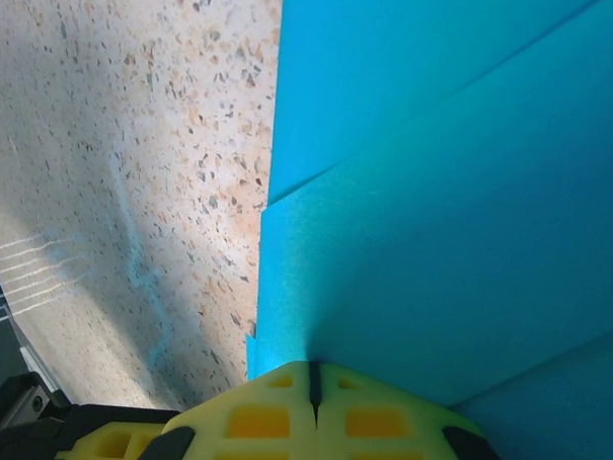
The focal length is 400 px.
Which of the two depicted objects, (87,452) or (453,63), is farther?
(87,452)

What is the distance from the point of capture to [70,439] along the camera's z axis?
130 mm

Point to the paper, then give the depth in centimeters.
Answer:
(443, 192), 5.7 centimeters

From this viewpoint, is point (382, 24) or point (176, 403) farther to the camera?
point (176, 403)

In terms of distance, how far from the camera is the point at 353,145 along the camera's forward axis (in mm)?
65

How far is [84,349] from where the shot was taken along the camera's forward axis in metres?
0.284

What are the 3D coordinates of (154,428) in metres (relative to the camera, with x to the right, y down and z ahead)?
(-0.054, 0.070, 0.139)

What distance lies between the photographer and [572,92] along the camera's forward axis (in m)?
0.043

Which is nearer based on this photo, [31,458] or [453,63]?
[453,63]

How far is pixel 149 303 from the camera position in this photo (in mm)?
159

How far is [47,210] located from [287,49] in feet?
0.703

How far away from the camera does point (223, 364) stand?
0.426ft

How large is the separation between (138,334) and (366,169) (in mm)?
159

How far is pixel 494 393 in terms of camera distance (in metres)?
0.062

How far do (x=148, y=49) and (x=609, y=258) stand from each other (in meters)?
0.104

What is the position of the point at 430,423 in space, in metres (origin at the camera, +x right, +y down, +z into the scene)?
(0.020, 0.031, 0.062)

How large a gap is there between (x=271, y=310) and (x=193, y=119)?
5.0cm

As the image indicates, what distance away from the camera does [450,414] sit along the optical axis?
64 millimetres
